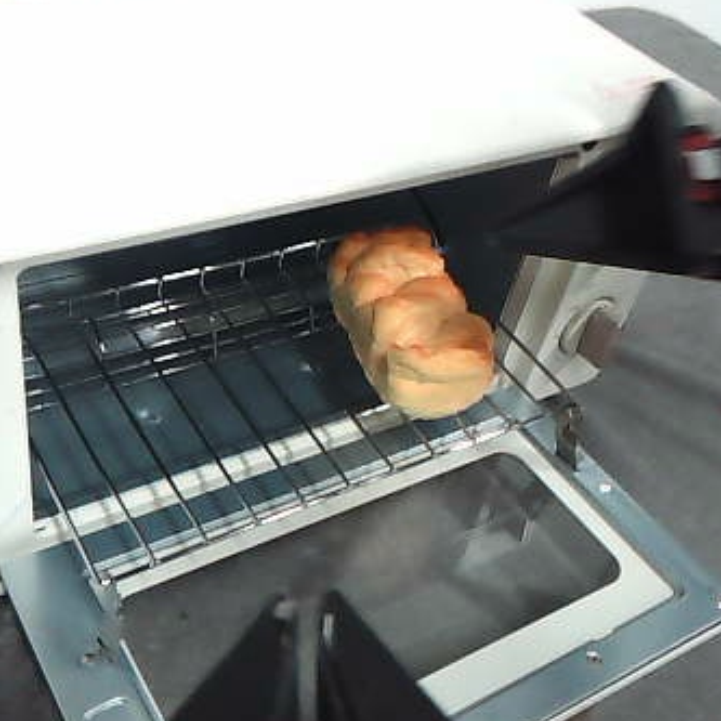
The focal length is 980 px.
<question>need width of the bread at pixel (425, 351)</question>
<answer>5.6 cm</answer>
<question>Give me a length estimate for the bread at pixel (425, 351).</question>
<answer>10.0 cm</answer>
